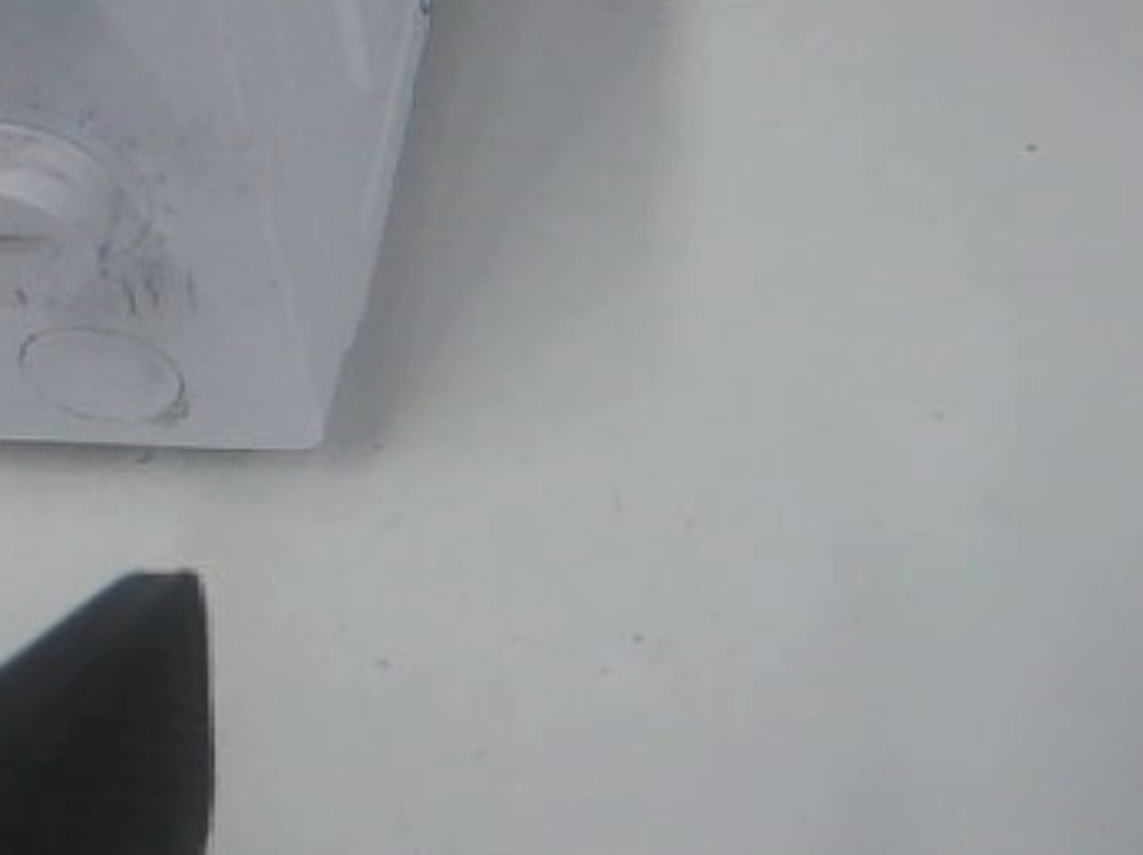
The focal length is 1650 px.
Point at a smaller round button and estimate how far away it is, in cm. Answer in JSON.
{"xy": [110, 377], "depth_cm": 37.5}
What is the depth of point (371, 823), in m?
0.356
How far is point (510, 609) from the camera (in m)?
0.391
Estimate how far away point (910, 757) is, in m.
0.370
